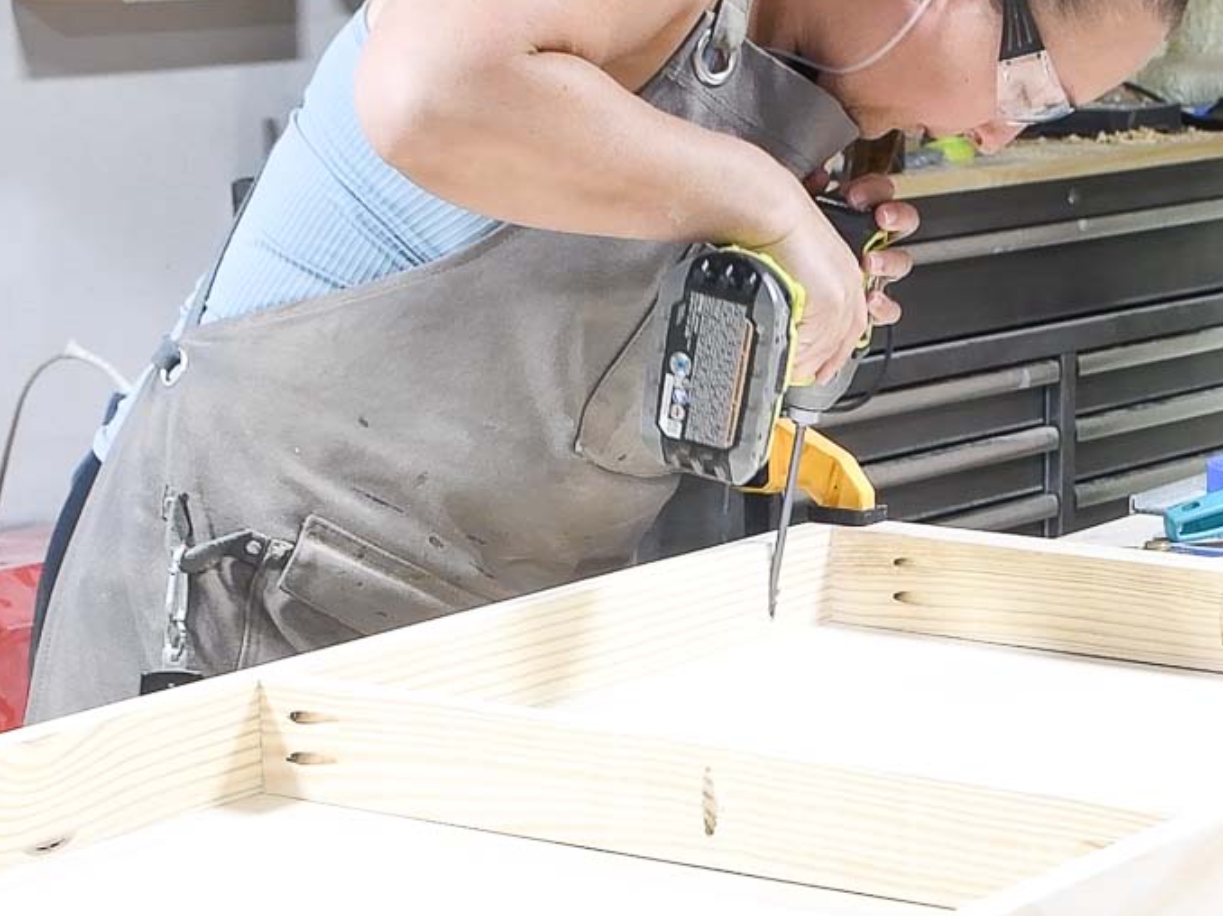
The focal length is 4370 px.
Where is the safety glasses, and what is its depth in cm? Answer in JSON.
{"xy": [1018, 45], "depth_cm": 267.1}
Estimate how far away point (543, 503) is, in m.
2.688
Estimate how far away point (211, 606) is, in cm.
268.8
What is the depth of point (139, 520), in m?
2.730
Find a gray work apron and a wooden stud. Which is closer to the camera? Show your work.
Gray work apron: at (404, 428), depth ≈ 265.9 cm
Wooden stud: at (670, 797), depth ≈ 222.0 cm
Comparison: 222.0 < 265.9
Closer to the camera: wooden stud
